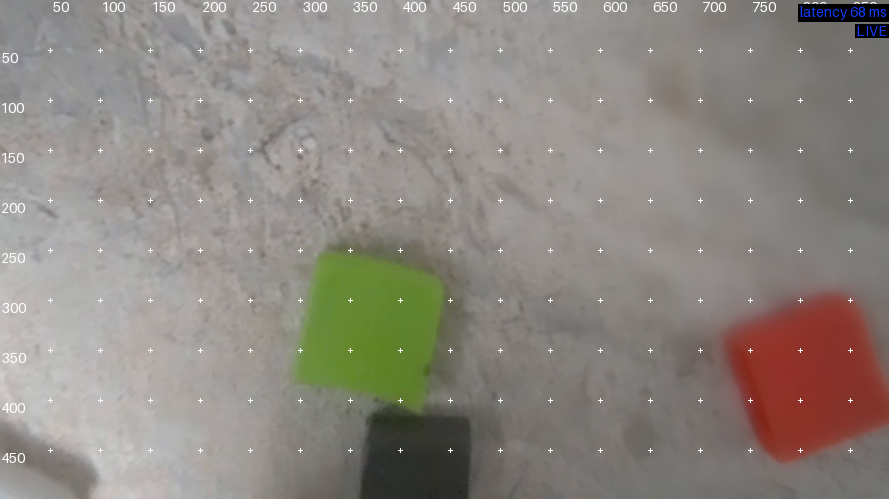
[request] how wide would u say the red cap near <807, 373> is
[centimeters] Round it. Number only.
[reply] 2
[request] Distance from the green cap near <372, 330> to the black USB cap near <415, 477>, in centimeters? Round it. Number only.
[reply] 2
